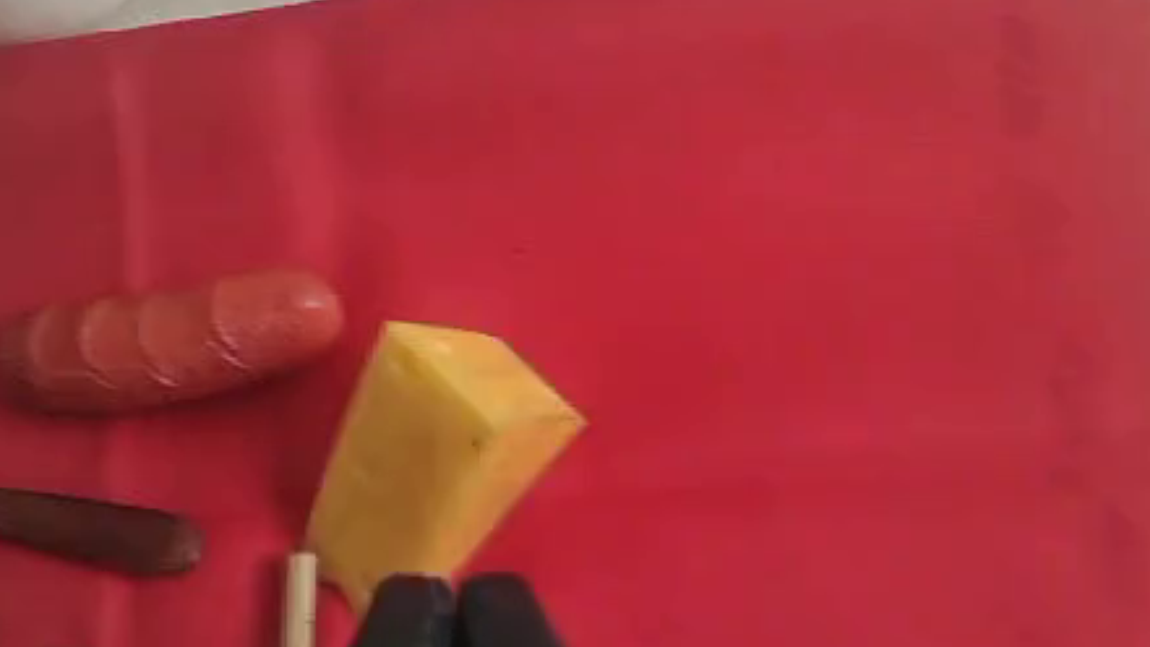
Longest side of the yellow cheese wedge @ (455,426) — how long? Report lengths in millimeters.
Roughly 66 mm at its longest.
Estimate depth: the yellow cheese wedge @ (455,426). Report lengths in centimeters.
26.7 cm from the camera.
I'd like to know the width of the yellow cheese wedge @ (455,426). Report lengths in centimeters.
It's about 4.1 cm across.
